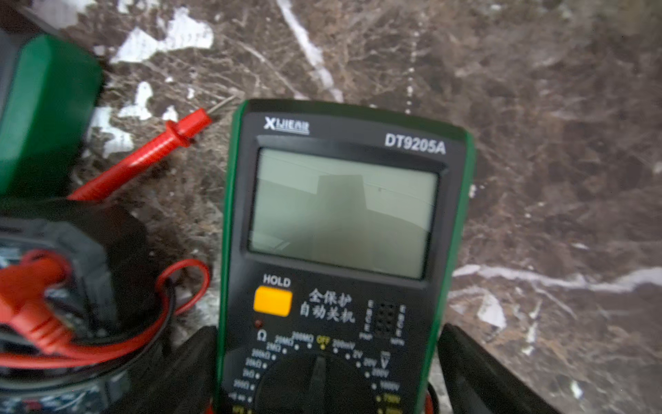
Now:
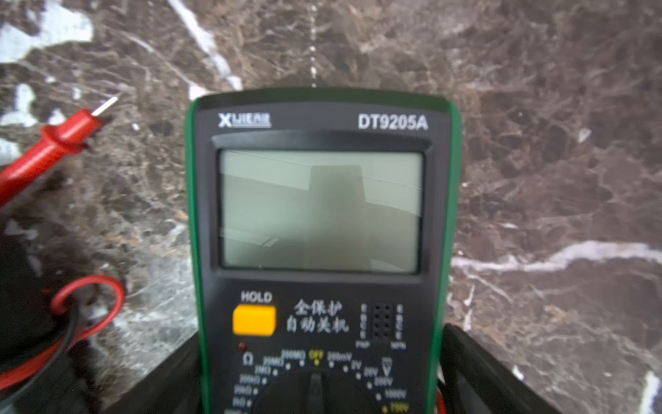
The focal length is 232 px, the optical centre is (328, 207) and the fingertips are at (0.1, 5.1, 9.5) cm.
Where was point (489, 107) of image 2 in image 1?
[571, 134]
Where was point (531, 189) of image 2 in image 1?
[605, 214]
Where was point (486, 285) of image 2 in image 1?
[552, 301]
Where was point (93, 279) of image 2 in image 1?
[188, 263]
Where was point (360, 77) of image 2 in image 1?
[452, 98]
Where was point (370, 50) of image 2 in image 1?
[464, 75]
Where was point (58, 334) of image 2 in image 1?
[160, 311]
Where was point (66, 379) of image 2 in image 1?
[158, 353]
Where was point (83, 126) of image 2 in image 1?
[198, 123]
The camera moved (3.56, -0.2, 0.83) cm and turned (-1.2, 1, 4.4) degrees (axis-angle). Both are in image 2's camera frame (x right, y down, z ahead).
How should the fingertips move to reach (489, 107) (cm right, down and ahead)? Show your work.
Same point in image 1: (571, 134)
Lens distortion: small
Corrected for the turn = (571, 134) rotated by (1.2, -1, -4.4) degrees = (558, 112)
Shift in x = 558 - 489 = 69 px
Pixels from centre = 558 - 328 = 230 px
Depth = (focal length · move right - pixels from centre · move ahead) / shift = (232 · 3.56 - 230 · 0.83) / 69 = (825.92 - 190.9) / 69 = 635.02 / 69 = 9.2 cm
Right of the camera ≈ 6.4 cm
Down from the camera ≈ -3.7 cm
From the fingertips = (right, down, depth) - fingertips = (6.4, -3.7, 9.2) - (0.1, 5.1, 9.5) = (6.3, -8.8, -0.3) cm
Would the fingertips close on that exact spot? no
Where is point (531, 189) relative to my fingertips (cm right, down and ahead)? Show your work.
Same point in image 1: (605, 214)
Lens distortion: small
Corrected for the turn = (605, 214) rotated by (1.2, -1, -4.4) degrees = (595, 188)
Shift in x = 595 - 531 = 64 px
Pixels from centre = 595 - 328 = 267 px
Depth = (focal length · move right - pixels from centre · move ahead) / shift = (232 · 3.56 - 267 · 0.83) / 64 = (825.92 - 221.61) / 64 = 604.31 / 64 = 9.4 cm
Right of the camera = (x - centre x) · depth / focal length = (531 - 328) · 9.4 / 232 = 8.2 cm
Down from the camera = (y - centre y) · depth / focal length = (189 - 207) · 9.4 / 232 = -0.7 cm
From the fingertips = (right, down, depth) - fingertips = (8.2, -0.7, 9.4) - (0.1, 5.1, 9.5) = (8.1, -5.8, -0.1) cm
Would the fingertips close on that exact spot? no
